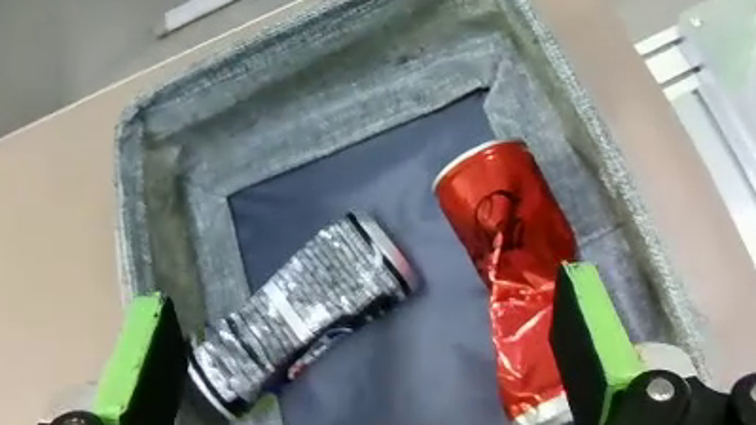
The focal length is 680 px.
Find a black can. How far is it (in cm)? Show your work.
Location: (302, 310)
Edges: (194, 385), (393, 242)
Size in pixels = √((393 - 194)² + (385 - 242)²) = 245 px
Physical size ≈ 12.2 cm
Depth = focal length · physical size / size in pixels = 680 · 12.2 / 245 = 33.9 cm
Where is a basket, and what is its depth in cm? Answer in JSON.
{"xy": [156, 200], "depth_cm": 37.1}
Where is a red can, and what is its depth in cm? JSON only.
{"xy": [514, 274], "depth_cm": 26.7}
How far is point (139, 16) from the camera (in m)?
1.885
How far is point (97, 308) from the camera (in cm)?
40.8
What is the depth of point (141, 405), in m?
0.112
